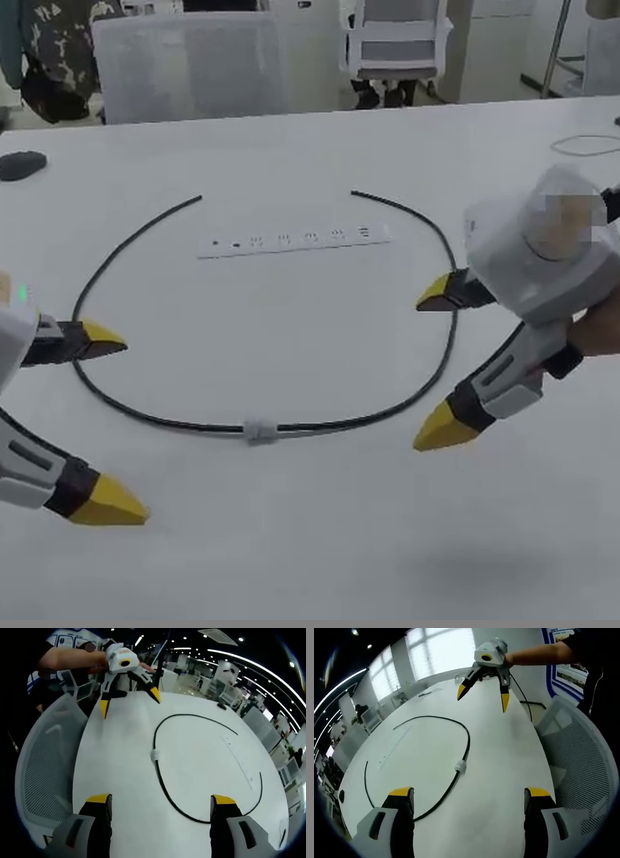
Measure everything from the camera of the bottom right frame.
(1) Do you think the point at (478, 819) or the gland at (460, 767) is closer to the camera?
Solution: The point at (478, 819).
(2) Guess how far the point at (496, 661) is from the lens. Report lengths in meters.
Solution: 0.176 m.
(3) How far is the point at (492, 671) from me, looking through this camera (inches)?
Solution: 9.2 in.
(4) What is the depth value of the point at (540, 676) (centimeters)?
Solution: 147.6 cm.
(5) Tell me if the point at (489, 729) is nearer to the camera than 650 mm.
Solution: Yep.
